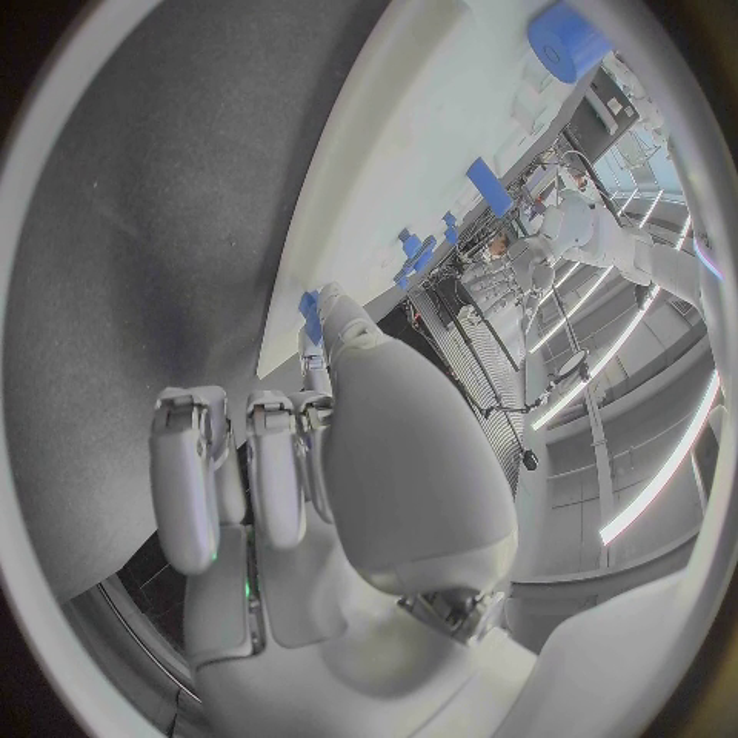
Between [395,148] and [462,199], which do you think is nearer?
[395,148]

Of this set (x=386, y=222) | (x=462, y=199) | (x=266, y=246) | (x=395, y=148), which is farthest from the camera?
(x=462, y=199)

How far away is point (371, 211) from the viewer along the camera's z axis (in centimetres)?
8.1

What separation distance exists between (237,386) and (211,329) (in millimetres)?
87

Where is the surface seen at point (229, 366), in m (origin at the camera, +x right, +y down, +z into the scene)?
(-0.093, -0.001, 0.127)

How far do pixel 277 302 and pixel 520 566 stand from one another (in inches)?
98.39

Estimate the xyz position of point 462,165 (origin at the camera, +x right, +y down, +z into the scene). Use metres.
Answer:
(0.064, -0.106, 0.101)

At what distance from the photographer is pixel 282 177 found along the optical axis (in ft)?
0.187

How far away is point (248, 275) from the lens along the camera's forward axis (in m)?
0.083

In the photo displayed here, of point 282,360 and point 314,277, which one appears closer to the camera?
point 314,277

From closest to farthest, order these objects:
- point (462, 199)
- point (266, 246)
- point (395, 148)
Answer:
point (395, 148) → point (266, 246) → point (462, 199)

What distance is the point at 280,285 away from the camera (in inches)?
3.99

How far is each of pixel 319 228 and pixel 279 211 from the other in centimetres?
1.7

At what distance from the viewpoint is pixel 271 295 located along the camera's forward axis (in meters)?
0.111

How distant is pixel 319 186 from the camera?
0.064 meters

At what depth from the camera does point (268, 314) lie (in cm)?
12.0

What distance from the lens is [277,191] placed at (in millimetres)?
61

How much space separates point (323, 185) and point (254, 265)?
42mm

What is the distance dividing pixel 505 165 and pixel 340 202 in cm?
31.8

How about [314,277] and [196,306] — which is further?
[314,277]

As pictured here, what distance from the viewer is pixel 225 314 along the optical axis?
0.088 m

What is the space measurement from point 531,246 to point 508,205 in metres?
0.332

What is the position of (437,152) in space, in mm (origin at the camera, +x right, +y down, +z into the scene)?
(35, -81, 73)
